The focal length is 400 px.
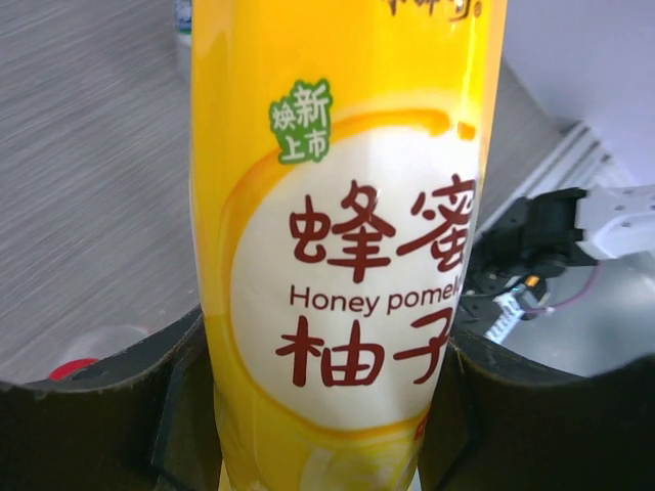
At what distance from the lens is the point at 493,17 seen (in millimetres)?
66

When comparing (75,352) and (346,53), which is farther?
(75,352)

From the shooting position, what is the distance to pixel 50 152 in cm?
39.4

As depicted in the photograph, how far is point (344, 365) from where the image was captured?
7.9 centimetres

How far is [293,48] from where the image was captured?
0.063 m

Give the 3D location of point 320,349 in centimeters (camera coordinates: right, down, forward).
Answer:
(-0.1, 1.9, 7.4)

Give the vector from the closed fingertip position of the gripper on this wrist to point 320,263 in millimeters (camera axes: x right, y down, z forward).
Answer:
(2, -15, -79)

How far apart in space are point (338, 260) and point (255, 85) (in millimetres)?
32

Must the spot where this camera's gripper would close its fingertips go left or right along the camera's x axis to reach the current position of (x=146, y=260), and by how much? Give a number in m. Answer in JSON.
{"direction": "left", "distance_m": 0.181}

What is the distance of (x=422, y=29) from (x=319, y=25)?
16mm

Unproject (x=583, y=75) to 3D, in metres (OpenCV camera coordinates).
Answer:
(0.400, -0.271, 0.623)

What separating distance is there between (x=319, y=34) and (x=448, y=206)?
3.5cm

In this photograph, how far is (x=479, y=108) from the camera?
0.069 metres

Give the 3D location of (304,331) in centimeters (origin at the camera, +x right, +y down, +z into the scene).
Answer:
(-0.4, 1.5, 7.4)

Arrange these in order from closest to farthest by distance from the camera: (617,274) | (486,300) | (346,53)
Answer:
(346,53), (486,300), (617,274)

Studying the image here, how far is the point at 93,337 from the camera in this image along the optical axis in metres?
0.376

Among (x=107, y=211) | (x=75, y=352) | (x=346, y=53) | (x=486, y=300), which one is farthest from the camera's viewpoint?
(x=486, y=300)

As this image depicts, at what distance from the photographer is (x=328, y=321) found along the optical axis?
7.3 centimetres

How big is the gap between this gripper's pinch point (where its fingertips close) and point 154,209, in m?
0.327

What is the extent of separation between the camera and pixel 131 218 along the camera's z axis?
1.337 ft

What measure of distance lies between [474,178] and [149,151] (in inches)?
16.75

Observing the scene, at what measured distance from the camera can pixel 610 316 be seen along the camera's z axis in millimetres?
611

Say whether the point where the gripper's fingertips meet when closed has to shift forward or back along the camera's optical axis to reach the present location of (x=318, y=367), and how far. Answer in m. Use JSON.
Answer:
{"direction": "back", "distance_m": 0.075}

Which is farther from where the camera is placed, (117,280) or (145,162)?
(145,162)

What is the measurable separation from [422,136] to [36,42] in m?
0.505

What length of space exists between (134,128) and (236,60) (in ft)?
1.379

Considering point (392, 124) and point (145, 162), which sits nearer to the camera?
point (392, 124)
